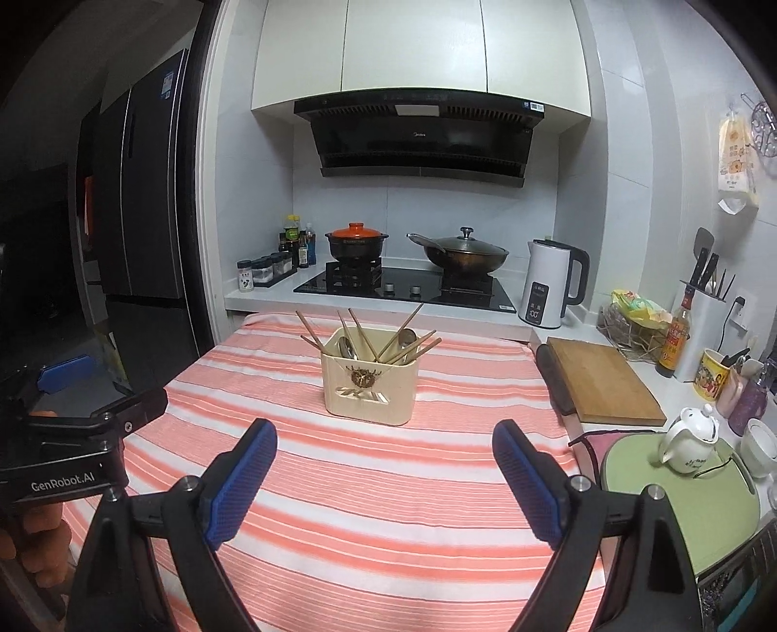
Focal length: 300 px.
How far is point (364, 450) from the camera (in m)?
0.459
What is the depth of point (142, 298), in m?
1.025
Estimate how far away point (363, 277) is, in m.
1.111
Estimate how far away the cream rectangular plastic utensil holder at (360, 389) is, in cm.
50.4
